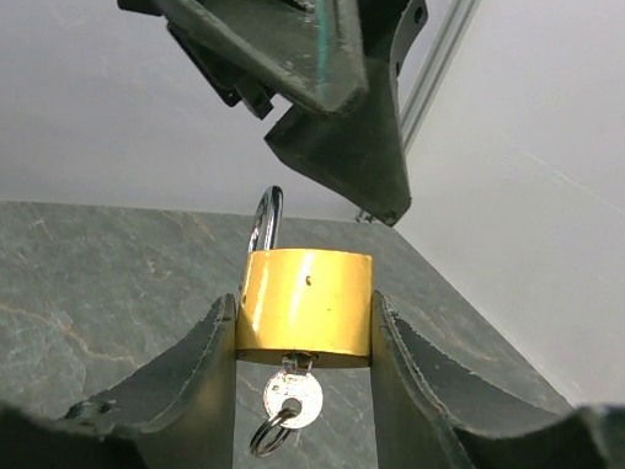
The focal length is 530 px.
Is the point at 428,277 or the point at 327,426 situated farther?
the point at 428,277

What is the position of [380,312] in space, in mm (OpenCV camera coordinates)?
(16, 19, 127)

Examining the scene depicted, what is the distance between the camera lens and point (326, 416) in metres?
0.52

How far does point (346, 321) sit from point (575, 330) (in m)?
0.67

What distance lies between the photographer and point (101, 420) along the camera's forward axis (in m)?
0.07

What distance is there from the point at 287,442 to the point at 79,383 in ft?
0.61

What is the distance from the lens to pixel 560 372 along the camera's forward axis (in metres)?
0.71

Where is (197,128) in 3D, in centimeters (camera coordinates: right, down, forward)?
(-16.7, -15.3, 77.4)

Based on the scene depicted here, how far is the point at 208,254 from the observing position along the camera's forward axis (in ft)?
2.25

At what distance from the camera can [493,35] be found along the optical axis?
81.9 centimetres

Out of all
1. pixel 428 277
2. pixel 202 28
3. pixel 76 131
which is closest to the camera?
pixel 202 28

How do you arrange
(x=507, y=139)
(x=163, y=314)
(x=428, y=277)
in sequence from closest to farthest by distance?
(x=163, y=314) → (x=507, y=139) → (x=428, y=277)

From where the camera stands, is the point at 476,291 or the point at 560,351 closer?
the point at 560,351

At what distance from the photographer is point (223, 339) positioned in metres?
0.11

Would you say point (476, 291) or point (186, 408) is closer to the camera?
point (186, 408)

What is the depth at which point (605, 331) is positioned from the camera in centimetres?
67.0

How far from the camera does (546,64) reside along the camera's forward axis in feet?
2.44

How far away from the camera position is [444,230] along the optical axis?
34.86 inches

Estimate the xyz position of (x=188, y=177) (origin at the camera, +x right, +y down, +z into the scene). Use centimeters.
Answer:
(-18.9, -8.6, 81.4)

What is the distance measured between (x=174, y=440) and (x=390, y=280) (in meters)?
0.75

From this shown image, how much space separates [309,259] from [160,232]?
579 millimetres

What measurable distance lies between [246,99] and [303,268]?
11.0 cm

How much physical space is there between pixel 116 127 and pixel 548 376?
0.68 meters
